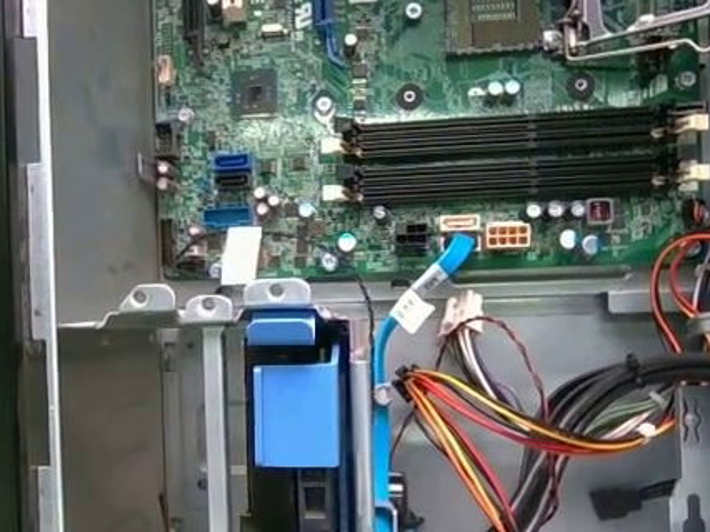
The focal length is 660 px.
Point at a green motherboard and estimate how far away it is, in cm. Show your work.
Position in the image: (349, 102)
Opposite edges: (157, 98), (700, 98)
Size in the image = 700 - 157 = 543 px
Real size ≈ 24.6 cm
Distance = focal length × real size / size in the image = 660 × 24.6 / 543 = 29.9 cm
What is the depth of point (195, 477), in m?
0.331
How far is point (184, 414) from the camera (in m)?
0.332
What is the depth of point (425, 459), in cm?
31.6
